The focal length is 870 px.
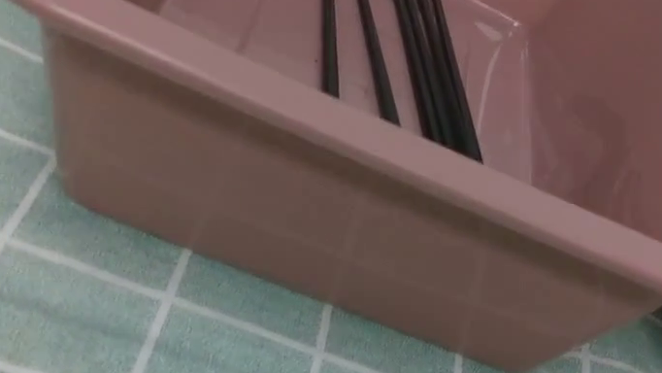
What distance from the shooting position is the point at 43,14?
0.19m

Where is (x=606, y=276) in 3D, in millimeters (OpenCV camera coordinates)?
(72, 23, 226)

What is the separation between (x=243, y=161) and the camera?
0.745ft

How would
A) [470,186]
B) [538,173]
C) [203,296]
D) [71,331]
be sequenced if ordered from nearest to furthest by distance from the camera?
[470,186] < [71,331] < [203,296] < [538,173]

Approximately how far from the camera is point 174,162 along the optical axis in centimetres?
23.5

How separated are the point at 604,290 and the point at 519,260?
25mm

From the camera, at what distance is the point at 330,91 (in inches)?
14.19

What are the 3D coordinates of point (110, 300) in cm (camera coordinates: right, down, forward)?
(-6.3, 3.3, 25.0)

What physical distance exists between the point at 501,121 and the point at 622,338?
120 millimetres

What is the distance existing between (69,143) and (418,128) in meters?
0.17

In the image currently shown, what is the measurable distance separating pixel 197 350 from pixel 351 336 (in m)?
0.05

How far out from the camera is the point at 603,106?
359 mm

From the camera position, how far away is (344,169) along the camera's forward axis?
0.714 feet

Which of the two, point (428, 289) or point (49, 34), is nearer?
point (49, 34)

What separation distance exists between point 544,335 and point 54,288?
0.14m

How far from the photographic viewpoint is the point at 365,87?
377 mm

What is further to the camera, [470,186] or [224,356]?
[224,356]

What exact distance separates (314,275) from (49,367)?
3.15 inches

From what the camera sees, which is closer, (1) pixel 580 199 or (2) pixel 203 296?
(2) pixel 203 296

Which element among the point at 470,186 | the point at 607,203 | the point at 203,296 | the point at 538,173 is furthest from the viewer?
the point at 538,173

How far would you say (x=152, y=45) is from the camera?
0.634ft

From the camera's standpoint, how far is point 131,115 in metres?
0.22

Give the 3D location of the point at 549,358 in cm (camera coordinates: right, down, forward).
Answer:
(7.0, 5.5, 27.4)
